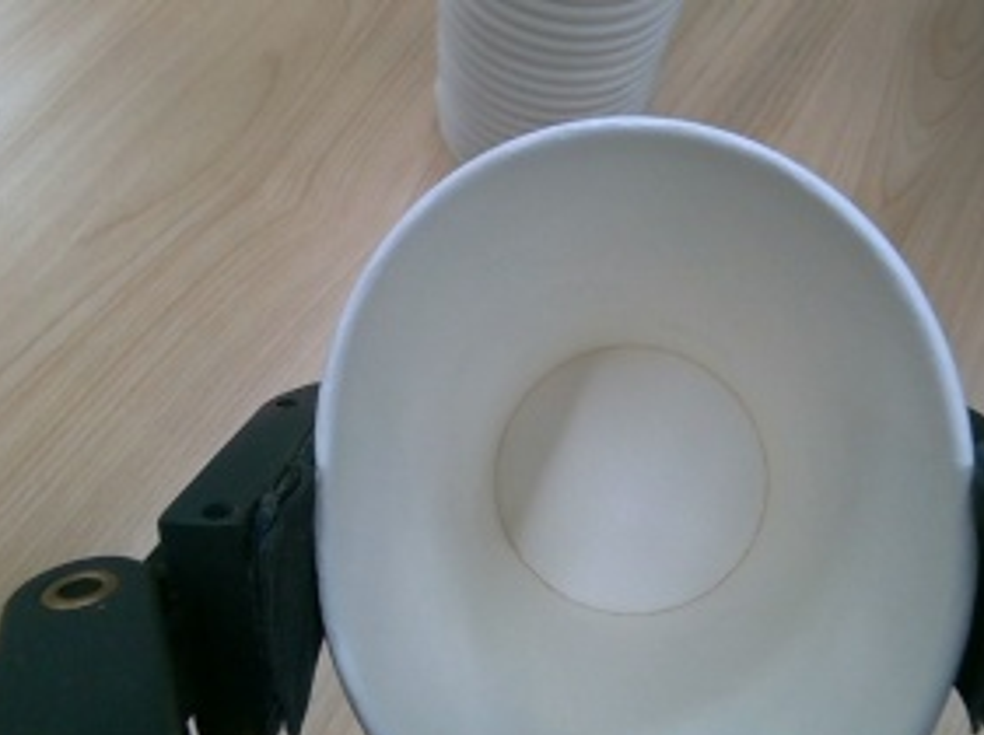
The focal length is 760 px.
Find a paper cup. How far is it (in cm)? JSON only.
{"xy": [646, 509], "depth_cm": 12.4}
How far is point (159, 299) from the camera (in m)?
0.238
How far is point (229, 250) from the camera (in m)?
0.248
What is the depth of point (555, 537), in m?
0.126
